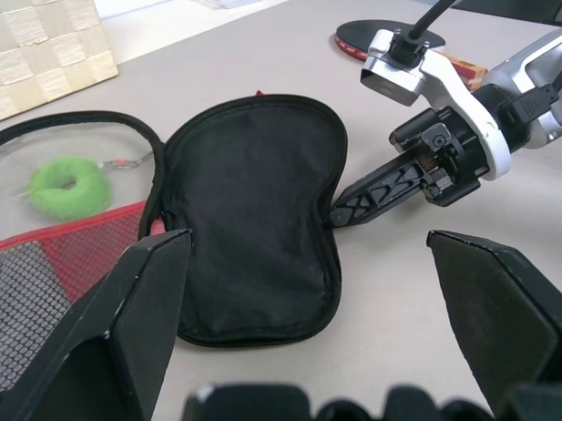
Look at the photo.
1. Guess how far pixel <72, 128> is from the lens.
That's 14.2 inches.
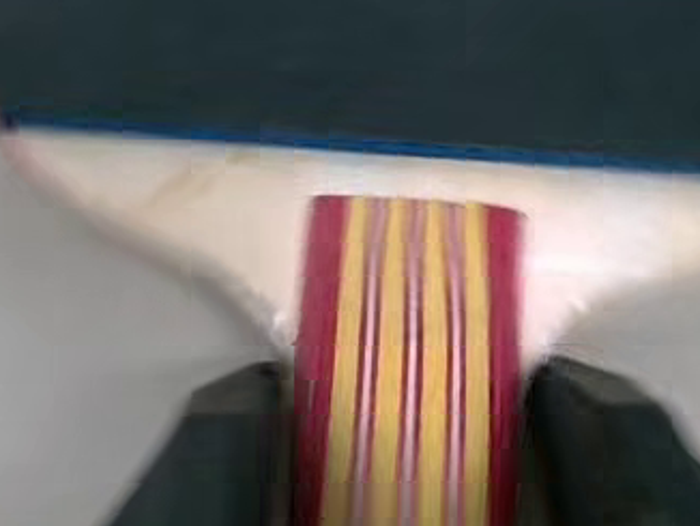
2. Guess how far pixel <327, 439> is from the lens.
That's 3.3 inches.
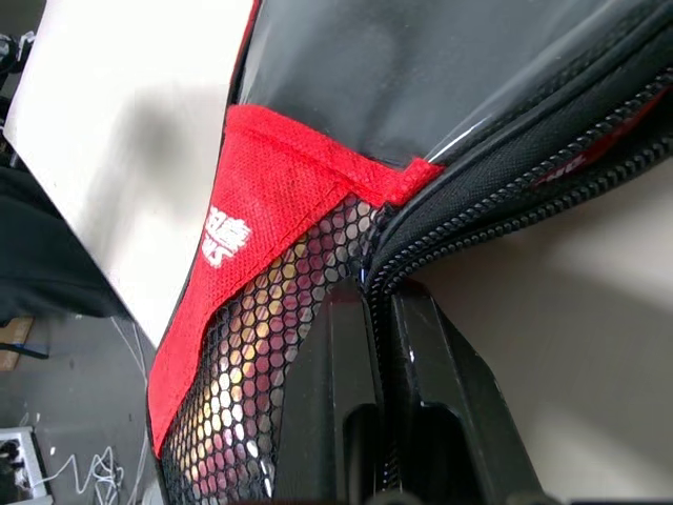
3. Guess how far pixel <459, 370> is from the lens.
That's 2.6 inches.
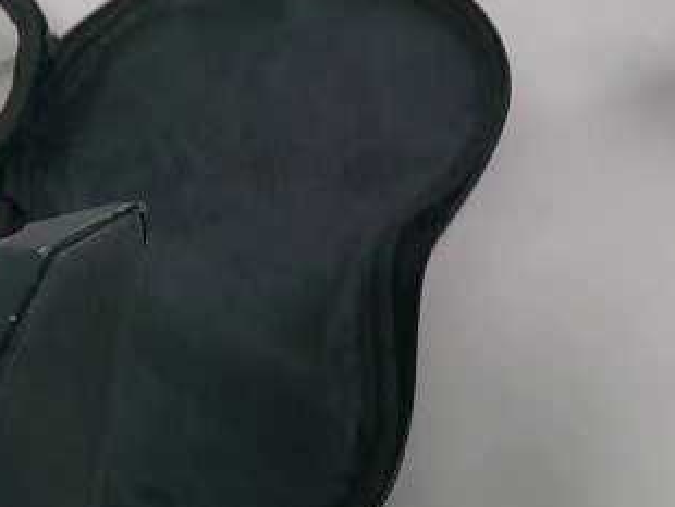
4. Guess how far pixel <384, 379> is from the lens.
That's 8.5 inches.
